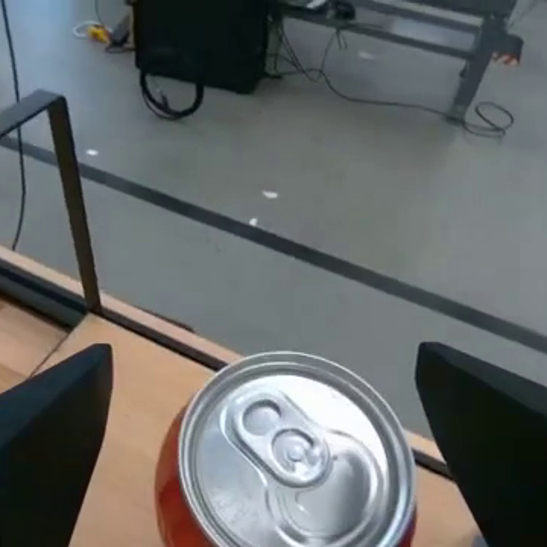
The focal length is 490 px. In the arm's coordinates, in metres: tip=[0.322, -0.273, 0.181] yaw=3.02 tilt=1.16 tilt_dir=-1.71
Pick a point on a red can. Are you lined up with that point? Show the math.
Red can: pixel (297, 455)
Spot straight below the gripper: (264, 403)
Gap right in the image ≈ 0.007 m
Gap up in the image ≈ -0.013 m
Image right, in the arm's axes = (cos(yaw), sin(yaw)) = (cos(3.02), sin(3.02)) = (-0.993, 0.121)
Image up, in the arm's axes = (-sin(yaw), cos(yaw)) = (-0.121, -0.993)
Move = gap right × image right + gap up × image up = 0.007 × (-0.993, 0.121) + (-0.013) × (-0.121, -0.993) = (-0.005, 0.014) m
New position = tip + move = (0.322, -0.273) + (-0.005, 0.014) = (0.317, -0.259) m
Distance to move = √((-0.005)² + 0.014²) = 0.015 m
Lined up (within 0.02 m)? 0.015 < 0.02, so yes
